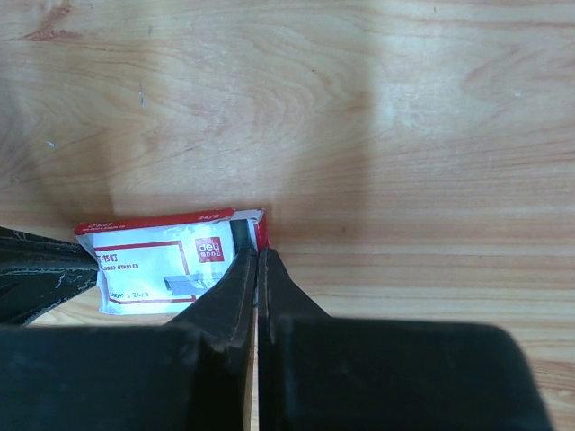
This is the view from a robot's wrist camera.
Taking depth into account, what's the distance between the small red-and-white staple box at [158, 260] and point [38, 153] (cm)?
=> approximately 6.7 centimeters
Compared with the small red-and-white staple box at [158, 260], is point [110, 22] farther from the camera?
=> no
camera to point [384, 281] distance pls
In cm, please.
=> approximately 15.0 centimeters
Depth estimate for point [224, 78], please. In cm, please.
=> approximately 12.9 centimeters
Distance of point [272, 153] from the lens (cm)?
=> approximately 13.7 centimeters
